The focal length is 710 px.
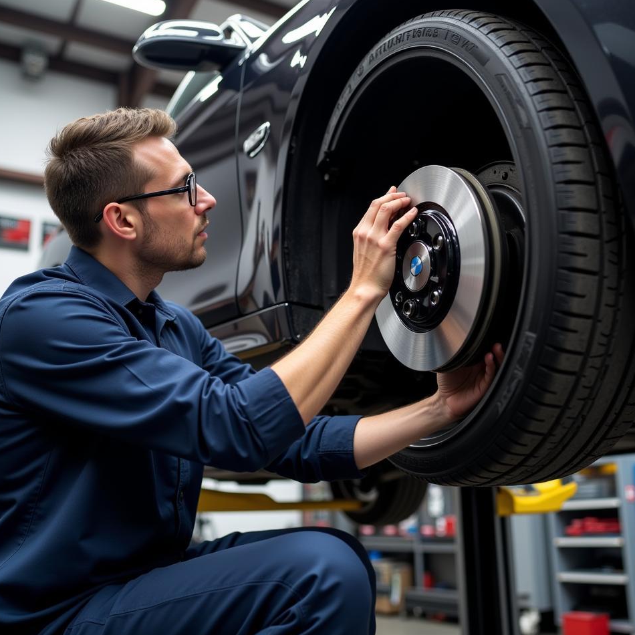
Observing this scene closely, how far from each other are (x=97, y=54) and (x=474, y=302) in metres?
6.60

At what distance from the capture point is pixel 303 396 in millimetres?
863

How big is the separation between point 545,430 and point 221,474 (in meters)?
1.49

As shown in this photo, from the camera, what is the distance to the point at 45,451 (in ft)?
3.02

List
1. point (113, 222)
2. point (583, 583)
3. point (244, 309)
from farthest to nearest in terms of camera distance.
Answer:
point (583, 583) → point (244, 309) → point (113, 222)

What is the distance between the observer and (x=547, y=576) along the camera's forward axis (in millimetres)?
4448

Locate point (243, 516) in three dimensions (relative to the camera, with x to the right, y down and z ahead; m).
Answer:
(-0.68, 1.83, 6.60)

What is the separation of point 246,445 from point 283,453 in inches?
10.9

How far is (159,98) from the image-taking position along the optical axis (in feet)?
22.6

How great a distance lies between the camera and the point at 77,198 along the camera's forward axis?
3.60 ft

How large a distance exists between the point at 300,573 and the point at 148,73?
6.10 meters

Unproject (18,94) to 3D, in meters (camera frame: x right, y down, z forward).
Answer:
(-2.66, -1.98, 6.32)

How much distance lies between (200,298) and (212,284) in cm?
7

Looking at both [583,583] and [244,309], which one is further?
[583,583]

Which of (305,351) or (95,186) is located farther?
(95,186)

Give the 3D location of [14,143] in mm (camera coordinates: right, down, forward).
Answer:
(-2643, -1518, 6196)

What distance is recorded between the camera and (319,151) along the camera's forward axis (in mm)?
1145

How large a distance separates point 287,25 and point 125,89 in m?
5.92

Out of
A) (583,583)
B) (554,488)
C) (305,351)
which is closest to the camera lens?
(305,351)

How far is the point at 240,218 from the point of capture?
4.31 ft

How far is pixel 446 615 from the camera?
4919 mm

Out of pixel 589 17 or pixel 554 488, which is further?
pixel 554 488

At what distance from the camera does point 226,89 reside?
1.46 metres
